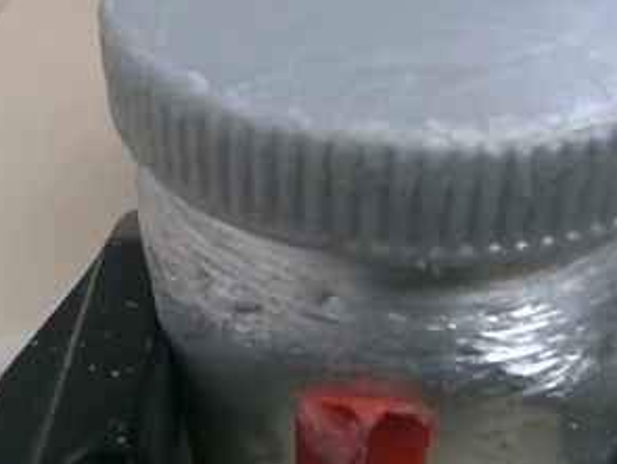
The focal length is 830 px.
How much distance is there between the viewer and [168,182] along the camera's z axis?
5.7cm

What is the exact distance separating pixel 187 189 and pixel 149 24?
0.012m

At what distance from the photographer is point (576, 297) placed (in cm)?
5.8

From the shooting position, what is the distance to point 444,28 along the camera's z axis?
58mm

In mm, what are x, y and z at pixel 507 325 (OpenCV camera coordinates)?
(13, 6, 57)

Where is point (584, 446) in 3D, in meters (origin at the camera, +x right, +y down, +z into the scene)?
(0.022, 0.017, 0.066)

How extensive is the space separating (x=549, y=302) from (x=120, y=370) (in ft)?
0.107

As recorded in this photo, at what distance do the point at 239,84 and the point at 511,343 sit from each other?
0.026 m

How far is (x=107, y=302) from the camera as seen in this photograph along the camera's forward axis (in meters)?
0.072

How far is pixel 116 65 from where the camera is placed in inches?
2.24

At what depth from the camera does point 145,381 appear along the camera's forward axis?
0.212ft

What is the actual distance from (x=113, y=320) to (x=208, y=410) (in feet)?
0.036

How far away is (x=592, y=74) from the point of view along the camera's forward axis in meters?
0.054

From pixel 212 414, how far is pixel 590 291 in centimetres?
3.1

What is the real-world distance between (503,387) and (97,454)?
2.9 cm

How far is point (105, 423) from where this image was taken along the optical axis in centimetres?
6.1

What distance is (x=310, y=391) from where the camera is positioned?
0.201 ft

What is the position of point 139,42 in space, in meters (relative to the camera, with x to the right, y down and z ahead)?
(-0.012, -0.013, 0.056)
